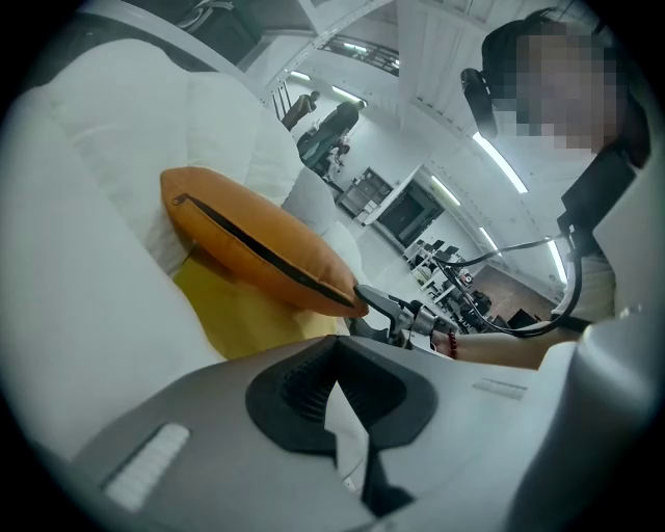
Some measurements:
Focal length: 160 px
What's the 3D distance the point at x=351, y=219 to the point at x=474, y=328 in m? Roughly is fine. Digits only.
4.8
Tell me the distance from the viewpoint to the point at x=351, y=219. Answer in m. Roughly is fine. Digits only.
3.8
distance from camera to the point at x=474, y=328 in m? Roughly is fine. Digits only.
3.5
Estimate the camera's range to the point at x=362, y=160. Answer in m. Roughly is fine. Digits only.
3.7
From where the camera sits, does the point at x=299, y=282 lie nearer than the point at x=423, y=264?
yes
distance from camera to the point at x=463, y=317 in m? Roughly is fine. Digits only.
3.5
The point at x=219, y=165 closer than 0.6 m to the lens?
yes
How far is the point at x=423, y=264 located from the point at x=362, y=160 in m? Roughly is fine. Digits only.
3.4
